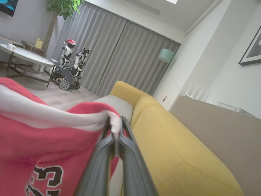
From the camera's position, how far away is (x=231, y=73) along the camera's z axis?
55.05 inches

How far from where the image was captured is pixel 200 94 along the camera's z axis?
1614 mm

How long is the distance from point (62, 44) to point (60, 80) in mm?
1504

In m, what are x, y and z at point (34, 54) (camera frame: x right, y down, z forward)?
(-1.629, -0.742, 2.165)

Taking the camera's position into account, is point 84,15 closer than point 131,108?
No

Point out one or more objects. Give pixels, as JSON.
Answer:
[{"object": "garment", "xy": [9, 136]}, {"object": "round table", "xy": [25, 57]}]

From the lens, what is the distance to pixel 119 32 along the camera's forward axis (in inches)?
138.82

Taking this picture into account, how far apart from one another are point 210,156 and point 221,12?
184.4 cm

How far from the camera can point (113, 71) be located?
11.799 feet

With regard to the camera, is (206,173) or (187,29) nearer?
(206,173)

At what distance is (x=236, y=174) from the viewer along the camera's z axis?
515 mm

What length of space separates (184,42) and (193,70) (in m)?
1.76

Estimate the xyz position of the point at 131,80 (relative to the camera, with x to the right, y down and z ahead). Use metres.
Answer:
(0.003, -0.453, 3.590)

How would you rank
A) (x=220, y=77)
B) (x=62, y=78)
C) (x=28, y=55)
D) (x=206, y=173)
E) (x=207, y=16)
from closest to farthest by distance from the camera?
(x=206, y=173) → (x=220, y=77) → (x=28, y=55) → (x=207, y=16) → (x=62, y=78)

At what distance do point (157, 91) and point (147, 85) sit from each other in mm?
396

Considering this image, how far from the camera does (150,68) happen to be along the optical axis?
3542mm

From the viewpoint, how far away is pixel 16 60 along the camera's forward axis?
230.6 cm

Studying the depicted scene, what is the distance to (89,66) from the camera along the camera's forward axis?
11.848 ft
